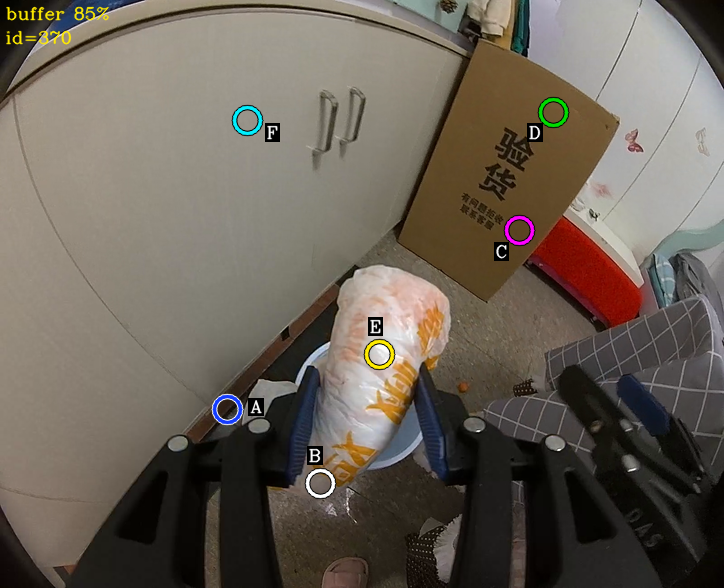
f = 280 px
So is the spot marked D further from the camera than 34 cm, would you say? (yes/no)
yes

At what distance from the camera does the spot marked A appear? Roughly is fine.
62 cm.

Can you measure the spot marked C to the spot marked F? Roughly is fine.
81 cm or so.

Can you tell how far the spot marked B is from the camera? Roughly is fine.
The spot marked B sits about 10 cm away.

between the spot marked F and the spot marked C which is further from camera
The spot marked C, by depth.

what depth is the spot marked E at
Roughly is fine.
10 cm or so.

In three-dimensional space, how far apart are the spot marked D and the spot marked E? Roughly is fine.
Estimated: 79 cm.

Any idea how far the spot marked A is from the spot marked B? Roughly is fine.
roughly 64 cm

